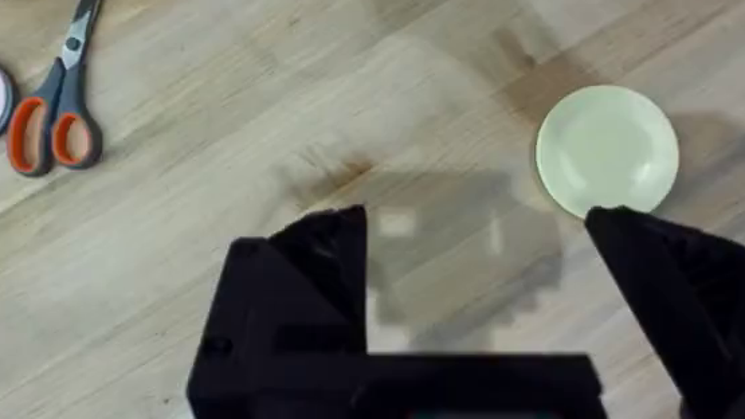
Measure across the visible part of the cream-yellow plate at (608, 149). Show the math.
Physical size ≈ 11.7 cm
Edge pixels: (534, 157), (678, 143)
Size in pixels = √((678 − 534)² + (157 − 143)²) = 145 px
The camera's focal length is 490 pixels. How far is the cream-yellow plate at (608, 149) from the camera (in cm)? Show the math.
Depth = focal length × physical size / size in pixels = 490 × 11.7 / 145 = 39.5 cm
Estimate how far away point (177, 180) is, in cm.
42.2
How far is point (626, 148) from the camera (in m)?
0.40
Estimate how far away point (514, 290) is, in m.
0.40
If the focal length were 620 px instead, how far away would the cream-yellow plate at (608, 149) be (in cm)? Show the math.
Depth = focal length × physical size / size in pixels = 620 × 11.7 / 145 = 50.0 cm
